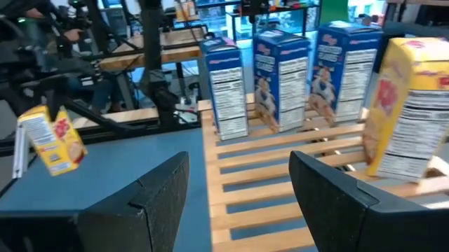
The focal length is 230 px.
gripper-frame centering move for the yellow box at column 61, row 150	30.5cm left, 13.3cm down
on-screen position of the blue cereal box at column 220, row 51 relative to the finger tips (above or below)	above
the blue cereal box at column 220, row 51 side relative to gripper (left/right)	left
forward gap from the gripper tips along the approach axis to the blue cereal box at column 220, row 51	17.3cm
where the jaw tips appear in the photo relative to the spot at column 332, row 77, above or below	below
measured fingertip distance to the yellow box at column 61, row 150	43.4cm
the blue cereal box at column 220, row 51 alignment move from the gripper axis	1.2cm left, 4.4cm up
